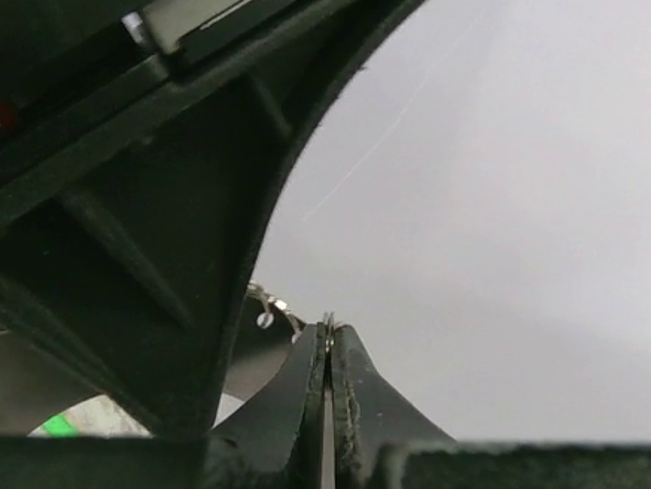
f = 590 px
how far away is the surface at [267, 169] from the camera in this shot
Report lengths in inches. ~5 in.
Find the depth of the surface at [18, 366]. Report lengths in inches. ~5 in.
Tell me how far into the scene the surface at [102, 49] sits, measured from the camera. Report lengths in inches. ~4 in.
